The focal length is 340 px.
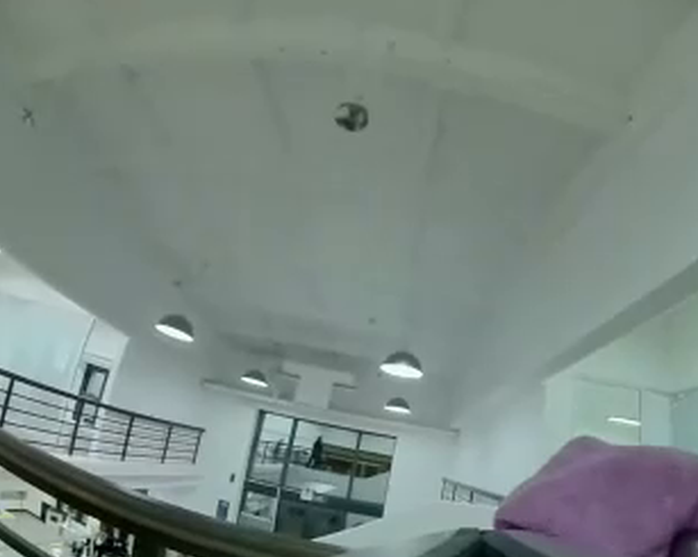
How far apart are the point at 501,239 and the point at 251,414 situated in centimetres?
700.6

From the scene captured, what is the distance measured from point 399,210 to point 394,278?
124.3 cm

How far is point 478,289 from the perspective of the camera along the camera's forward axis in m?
4.329

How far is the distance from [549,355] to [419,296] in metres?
2.635

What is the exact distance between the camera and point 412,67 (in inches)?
85.07

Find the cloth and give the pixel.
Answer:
(628,496)

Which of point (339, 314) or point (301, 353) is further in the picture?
point (301, 353)

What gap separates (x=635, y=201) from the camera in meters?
1.548

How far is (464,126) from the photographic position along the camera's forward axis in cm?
266.0

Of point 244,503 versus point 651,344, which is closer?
point 651,344

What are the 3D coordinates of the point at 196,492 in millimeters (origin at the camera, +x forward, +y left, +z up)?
(7213, 3851, -4605)

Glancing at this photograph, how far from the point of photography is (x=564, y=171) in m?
2.556

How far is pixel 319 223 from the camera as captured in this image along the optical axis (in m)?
4.271

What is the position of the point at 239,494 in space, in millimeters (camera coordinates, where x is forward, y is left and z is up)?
(7129, 2788, -4660)

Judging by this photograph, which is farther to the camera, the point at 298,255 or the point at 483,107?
the point at 298,255

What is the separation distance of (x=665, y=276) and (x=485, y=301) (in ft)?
11.127

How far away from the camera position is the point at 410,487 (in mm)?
6681

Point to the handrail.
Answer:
(60,474)

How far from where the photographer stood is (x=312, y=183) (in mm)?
3771
